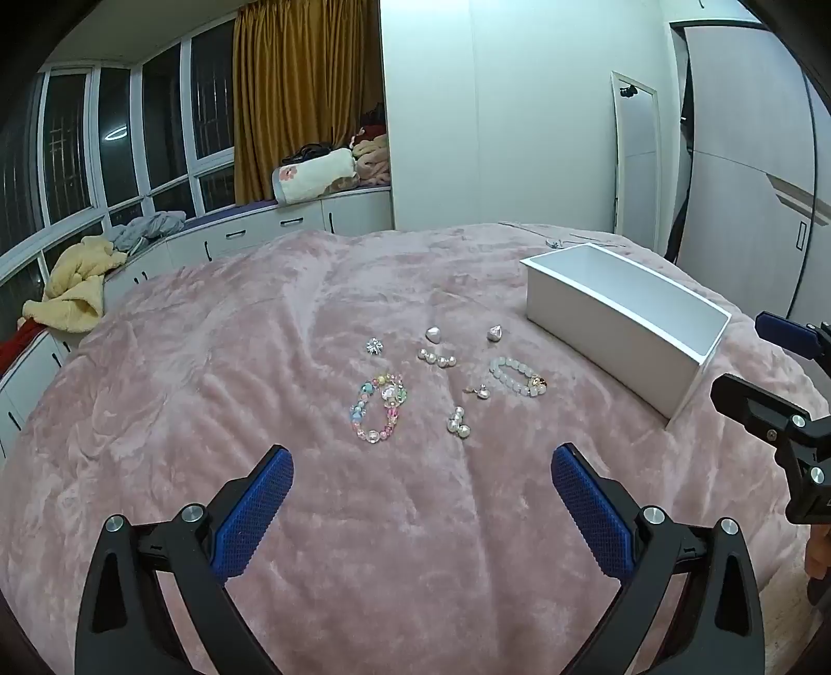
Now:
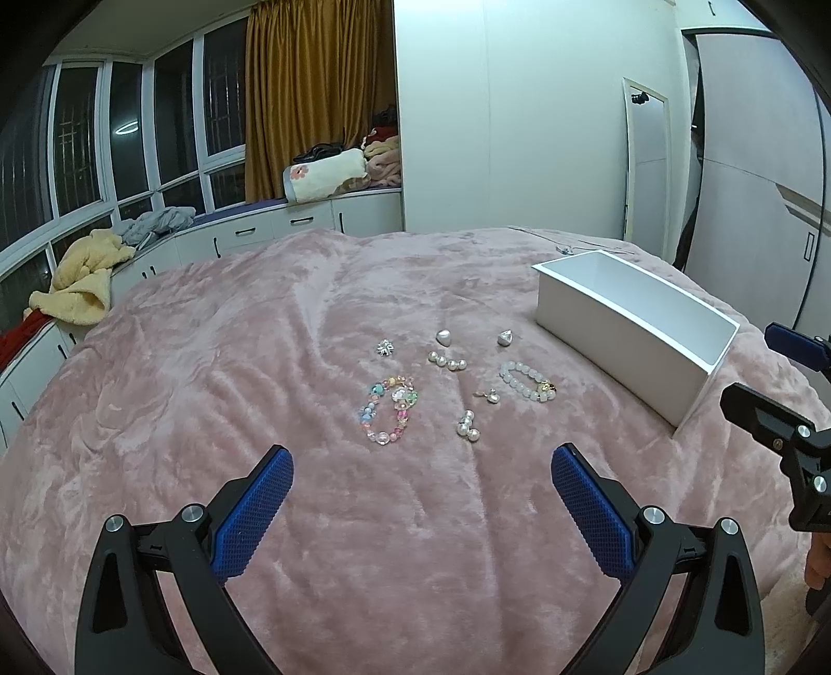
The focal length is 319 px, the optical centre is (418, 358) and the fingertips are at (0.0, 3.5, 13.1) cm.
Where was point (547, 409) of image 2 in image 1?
[538, 404]
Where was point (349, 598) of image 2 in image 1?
[345, 598]
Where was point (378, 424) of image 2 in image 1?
[368, 422]
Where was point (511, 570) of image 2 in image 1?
[506, 567]
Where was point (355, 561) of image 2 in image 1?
[350, 561]
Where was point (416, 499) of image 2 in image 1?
[408, 497]
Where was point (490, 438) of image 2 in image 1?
[481, 434]
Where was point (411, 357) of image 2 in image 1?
[401, 355]
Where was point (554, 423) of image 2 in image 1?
[546, 418]
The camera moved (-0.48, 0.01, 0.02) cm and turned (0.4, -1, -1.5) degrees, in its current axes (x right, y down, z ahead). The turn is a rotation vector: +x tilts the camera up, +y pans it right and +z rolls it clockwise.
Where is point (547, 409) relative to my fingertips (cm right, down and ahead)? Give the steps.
In image 1: (538, 404)
Lens distortion: small
Corrected for the turn = (538, 404) rotated by (-0.4, 1, 1.5) degrees = (543, 410)
Parallax in x = 543 - 547 = -4 px, too small to triangulate
Depth ≈ 32.2 cm
Right of the camera ≈ 13.9 cm
Down from the camera ≈ 5.5 cm
Offset = (right, down, depth) - fingertips = (13.9, 5.5, 32.2) - (0.0, 3.5, 13.1) = (13.9, 2.0, 19.1) cm
Between the fingers? no
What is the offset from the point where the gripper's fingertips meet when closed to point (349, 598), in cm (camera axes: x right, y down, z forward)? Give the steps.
In image 1: (345, 598)
Lens distortion: too large to triangulate
Depth ≈ 16.8 cm
Right of the camera ≈ -4.7 cm
Down from the camera ≈ 16.4 cm
Offset = (right, down, depth) - fingertips = (-4.7, 16.4, 16.8) - (0.0, 3.5, 13.1) = (-4.7, 12.9, 3.7) cm
Between the fingers? no
